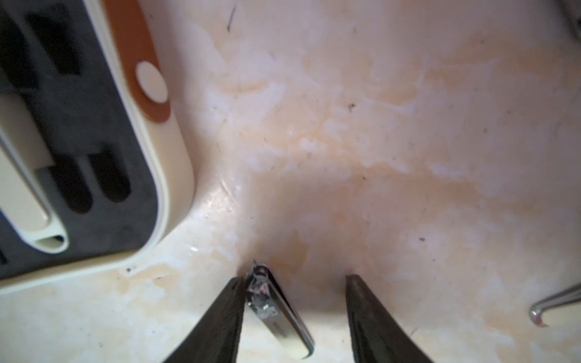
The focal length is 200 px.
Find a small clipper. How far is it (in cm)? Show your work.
Pixel: (269, 305)
Opposite edges: (262, 321), (289, 304)
Apparent size = √((289 − 262)² + (321 − 304)²) = 32 px
Actual size ≈ 1.4 cm
Distance from the camera = focal length × actual size / apparent size = 200 × 1.4 / 32 = 8.8 cm
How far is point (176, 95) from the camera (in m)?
0.080
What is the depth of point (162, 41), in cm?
7.6
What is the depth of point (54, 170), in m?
0.073
